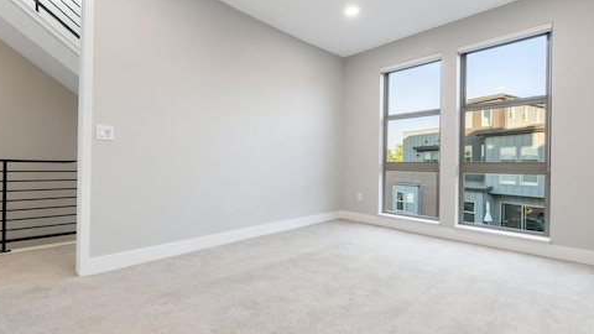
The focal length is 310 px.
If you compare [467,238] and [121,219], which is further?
[467,238]

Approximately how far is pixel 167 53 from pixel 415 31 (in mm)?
3138

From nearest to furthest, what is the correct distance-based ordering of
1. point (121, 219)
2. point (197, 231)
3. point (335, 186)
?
1. point (121, 219)
2. point (197, 231)
3. point (335, 186)

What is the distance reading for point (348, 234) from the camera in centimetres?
396

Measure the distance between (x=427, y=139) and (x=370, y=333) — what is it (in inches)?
127

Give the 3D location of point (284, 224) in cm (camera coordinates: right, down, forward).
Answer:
(-17, 77, 414)

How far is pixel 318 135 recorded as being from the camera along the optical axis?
4.67 meters

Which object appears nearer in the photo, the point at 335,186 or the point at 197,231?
the point at 197,231

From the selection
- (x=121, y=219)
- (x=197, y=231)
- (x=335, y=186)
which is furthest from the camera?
(x=335, y=186)

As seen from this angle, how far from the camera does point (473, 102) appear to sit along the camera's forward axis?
3731 millimetres

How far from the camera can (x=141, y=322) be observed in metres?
1.78

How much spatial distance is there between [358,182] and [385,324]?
322 cm

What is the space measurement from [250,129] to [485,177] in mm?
2888

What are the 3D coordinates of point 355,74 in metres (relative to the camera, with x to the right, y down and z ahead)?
(0.96, -1.51, 4.93)

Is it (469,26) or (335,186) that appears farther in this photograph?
(335,186)

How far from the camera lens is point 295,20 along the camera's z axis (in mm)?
3788

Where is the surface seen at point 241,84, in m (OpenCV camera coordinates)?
(-0.65, -0.98, 3.62)

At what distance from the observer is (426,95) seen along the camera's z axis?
4263mm

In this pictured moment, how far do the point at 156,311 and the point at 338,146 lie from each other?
12.1 feet

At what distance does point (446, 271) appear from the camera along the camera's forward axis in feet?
8.68

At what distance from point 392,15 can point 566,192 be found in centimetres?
262

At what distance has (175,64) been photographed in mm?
3027

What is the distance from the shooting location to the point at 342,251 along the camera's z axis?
320 cm
